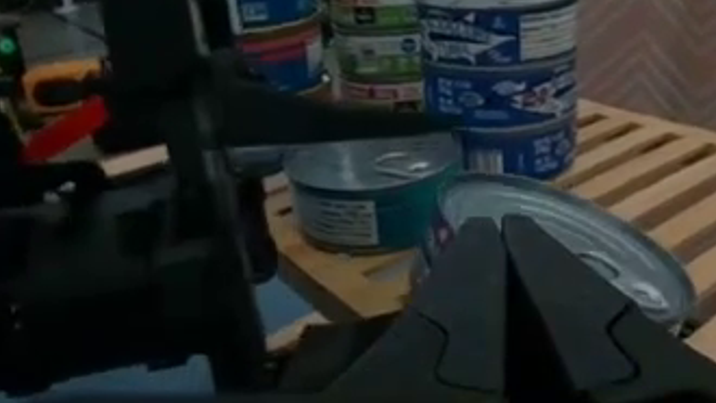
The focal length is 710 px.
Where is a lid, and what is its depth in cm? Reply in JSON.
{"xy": [356, 165], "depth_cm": 32.2}
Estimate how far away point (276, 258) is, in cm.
29.6
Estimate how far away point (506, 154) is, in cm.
35.7
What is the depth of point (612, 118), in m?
0.453
